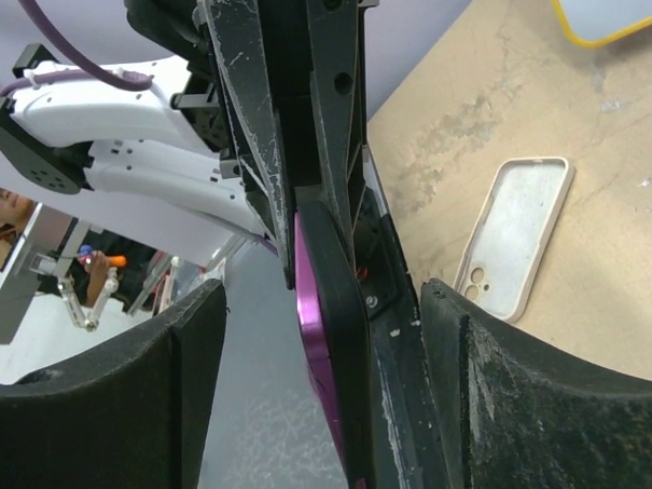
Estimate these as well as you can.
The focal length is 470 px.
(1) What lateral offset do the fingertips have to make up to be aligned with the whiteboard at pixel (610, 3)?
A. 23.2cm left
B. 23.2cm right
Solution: B
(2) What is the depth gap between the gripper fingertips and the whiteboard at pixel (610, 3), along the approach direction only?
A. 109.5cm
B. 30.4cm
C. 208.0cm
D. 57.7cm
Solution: B
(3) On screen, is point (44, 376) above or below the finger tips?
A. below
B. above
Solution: A
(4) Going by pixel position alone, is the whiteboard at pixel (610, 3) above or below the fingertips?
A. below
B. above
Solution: B
